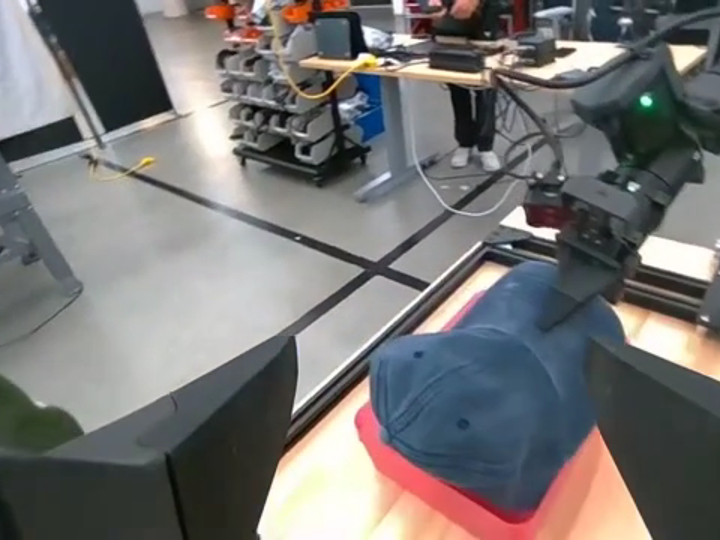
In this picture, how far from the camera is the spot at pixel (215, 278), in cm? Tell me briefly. Depth: 255 centimeters.
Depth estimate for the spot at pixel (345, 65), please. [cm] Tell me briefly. 256 centimeters or so.
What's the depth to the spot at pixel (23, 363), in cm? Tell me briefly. It's 220 centimeters away.
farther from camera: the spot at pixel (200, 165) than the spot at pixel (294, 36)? Yes
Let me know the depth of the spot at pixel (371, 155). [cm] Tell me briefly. The depth is 367 centimeters.
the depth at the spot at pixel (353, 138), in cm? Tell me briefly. It's 353 centimeters away.
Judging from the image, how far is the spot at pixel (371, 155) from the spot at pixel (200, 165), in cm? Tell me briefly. That's roughly 137 centimeters.
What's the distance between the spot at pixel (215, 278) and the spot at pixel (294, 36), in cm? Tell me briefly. 146 centimeters or so.
